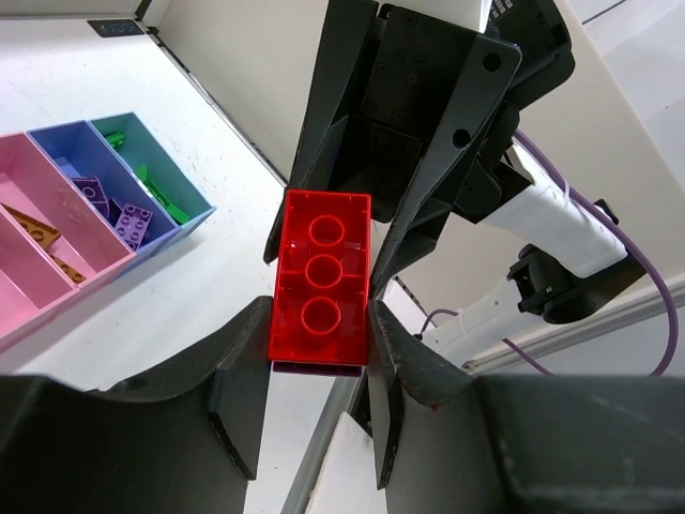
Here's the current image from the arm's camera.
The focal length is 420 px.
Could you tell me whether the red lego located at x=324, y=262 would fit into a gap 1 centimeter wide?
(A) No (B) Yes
(A) No
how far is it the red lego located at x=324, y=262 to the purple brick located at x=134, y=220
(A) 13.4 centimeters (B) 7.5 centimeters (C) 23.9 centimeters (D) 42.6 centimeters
(D) 42.6 centimeters
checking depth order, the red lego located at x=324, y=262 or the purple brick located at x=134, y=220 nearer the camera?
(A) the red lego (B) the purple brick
(A) the red lego
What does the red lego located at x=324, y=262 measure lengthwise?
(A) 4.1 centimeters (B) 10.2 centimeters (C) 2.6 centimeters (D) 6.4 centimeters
(D) 6.4 centimeters
